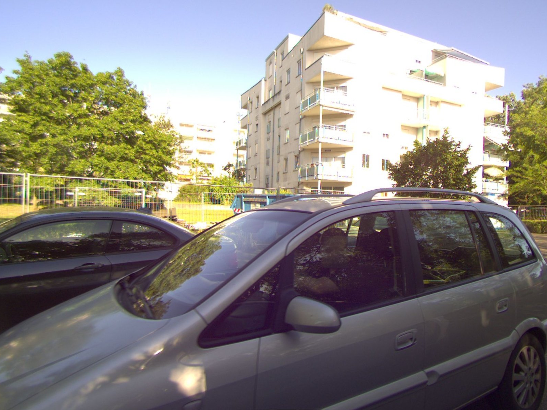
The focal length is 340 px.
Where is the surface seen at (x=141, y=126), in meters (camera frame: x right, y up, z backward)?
(-9.84, 5.64, -25.75)

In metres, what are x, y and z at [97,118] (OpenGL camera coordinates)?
(-11.35, 5.40, -22.35)

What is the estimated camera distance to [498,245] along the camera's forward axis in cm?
256

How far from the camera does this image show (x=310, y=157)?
2901cm

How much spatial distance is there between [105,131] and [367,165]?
776 inches

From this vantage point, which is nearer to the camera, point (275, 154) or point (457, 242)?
point (457, 242)

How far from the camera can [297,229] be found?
241 centimetres

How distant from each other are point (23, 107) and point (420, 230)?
2914 centimetres

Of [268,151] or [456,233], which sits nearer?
[456,233]

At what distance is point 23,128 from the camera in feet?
72.7

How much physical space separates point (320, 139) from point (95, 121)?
1528 cm

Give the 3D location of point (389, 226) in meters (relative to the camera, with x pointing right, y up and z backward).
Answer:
(0.81, -0.14, -2.32)

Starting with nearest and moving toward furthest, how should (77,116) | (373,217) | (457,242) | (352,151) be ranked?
(373,217), (457,242), (77,116), (352,151)

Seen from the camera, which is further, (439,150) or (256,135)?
(256,135)

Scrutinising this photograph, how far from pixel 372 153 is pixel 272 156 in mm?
11728

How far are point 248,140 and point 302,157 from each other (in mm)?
15424

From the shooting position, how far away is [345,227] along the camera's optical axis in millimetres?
2270

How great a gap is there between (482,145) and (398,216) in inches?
1655

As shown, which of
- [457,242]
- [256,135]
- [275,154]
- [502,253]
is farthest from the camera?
[256,135]

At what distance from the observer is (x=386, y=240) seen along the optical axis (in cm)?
243

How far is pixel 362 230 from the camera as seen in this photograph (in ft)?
6.50

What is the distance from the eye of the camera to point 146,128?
23.4m

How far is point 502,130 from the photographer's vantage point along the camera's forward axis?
57.4 ft
